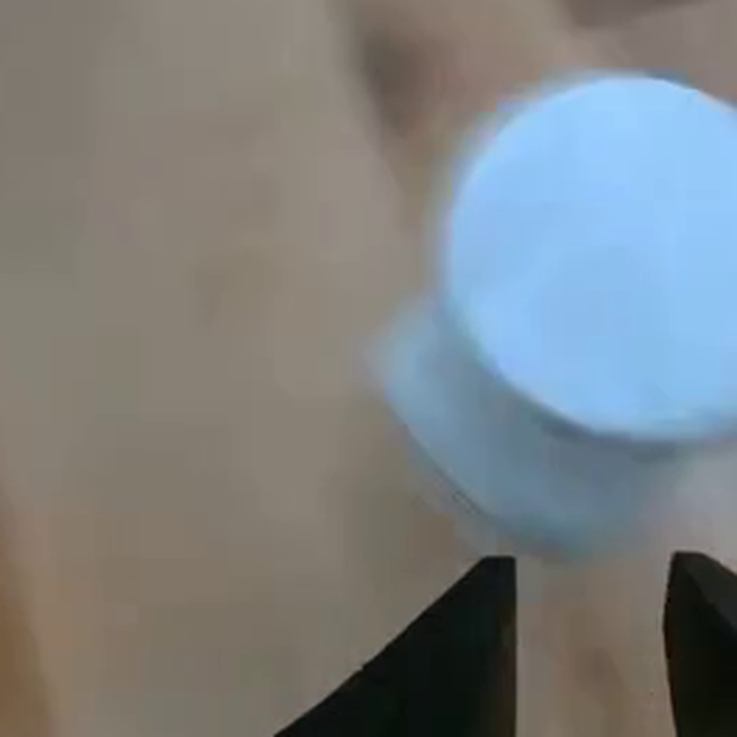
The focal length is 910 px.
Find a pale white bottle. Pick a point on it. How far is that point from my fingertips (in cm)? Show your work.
Where the fingertips would meet: at (593, 596), depth ≈ 10.9 cm
Pale white bottle: at (612, 341), depth ≈ 9.5 cm
Forward = object depth − fingertip depth = 9.5 − 10.9 = -1.4 cm
Right of the fingertips ≈ 0.1 cm
Down from the fingertips ≈ -2.9 cm
Straight-line distance = √(forward² + right² + down²) = √((-1.4)² + 0.1² + (-2.9)²) = 3.2 cm
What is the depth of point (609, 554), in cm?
17.1
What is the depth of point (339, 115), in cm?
18.4
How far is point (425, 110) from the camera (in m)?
0.18
